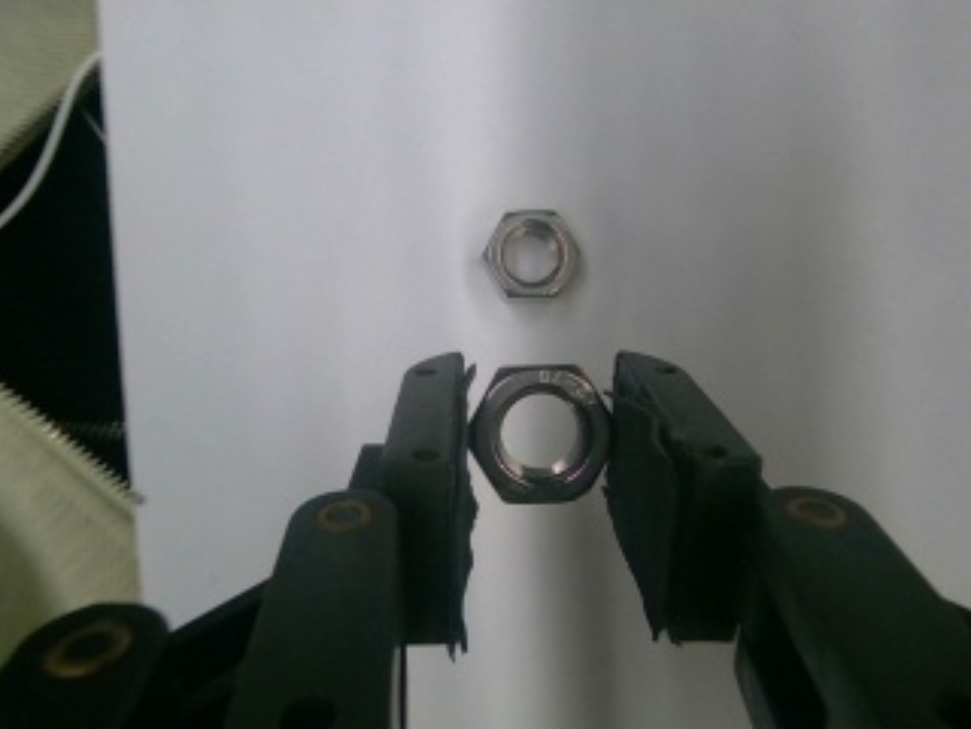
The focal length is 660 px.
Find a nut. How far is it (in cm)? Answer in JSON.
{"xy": [523, 223], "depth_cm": 15.9}
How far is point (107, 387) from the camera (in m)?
0.199
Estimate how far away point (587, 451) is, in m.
0.093
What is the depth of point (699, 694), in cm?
17.2
